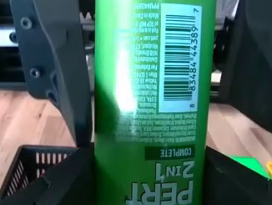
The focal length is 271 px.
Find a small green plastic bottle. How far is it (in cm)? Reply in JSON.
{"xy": [152, 94], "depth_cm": 7.8}
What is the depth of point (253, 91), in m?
0.105
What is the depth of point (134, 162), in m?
0.082
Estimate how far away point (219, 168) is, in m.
0.083
